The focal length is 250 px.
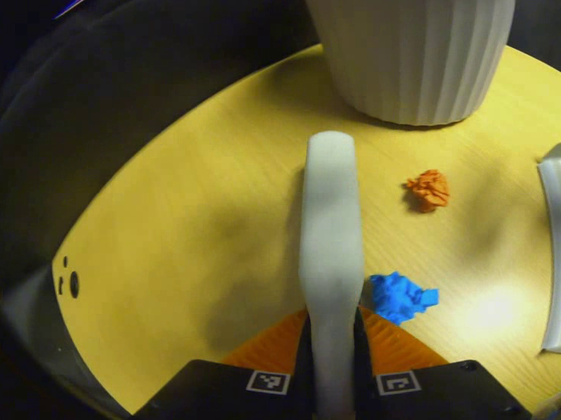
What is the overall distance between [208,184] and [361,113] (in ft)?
0.569

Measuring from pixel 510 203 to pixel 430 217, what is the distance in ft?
0.253

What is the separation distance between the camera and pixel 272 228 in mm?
195

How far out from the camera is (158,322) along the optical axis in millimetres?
194

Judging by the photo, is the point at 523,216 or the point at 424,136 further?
the point at 424,136

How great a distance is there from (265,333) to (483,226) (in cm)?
17.4

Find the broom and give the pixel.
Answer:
[331,229]

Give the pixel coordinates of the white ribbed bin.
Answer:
(406, 25)

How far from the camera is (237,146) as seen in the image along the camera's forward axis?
246mm

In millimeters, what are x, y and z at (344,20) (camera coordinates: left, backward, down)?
(-34, -112, -146)

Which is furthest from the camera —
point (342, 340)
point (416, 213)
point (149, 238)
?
point (149, 238)

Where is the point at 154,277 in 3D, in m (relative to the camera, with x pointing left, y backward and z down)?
(0.131, -0.214, 0.076)

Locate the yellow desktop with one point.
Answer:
(186, 229)

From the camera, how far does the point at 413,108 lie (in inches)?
6.61

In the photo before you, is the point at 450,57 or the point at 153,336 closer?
the point at 450,57

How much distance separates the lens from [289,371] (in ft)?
0.254

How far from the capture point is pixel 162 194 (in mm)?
256

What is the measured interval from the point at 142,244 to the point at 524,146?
0.418m

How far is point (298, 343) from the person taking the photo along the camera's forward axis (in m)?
0.099

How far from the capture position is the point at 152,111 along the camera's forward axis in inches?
10.80
